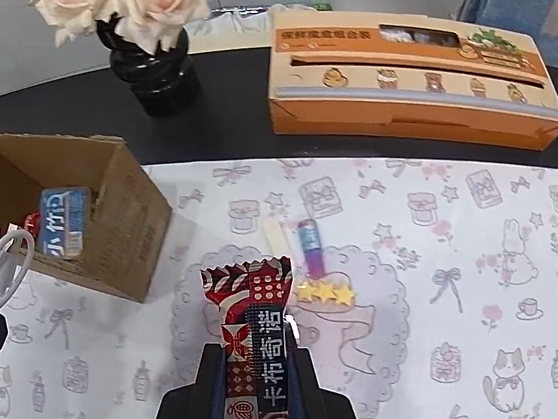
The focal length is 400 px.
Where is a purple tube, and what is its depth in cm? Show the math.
Pixel: (309, 236)
Opposite edges: (305, 220), (318, 278)
Apparent size = √((318 - 305)² + (278 - 220)²) = 59 px
Physical size ≈ 5.7 cm
Depth = focal length × physical size / apparent size = 400 × 5.7 / 59 = 38.6 cm
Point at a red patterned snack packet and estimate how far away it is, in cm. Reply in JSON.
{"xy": [251, 292], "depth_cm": 12.1}
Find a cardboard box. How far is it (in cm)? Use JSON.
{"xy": [345, 72], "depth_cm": 36.8}
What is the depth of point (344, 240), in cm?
38.9
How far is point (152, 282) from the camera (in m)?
0.403
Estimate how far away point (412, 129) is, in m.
0.394
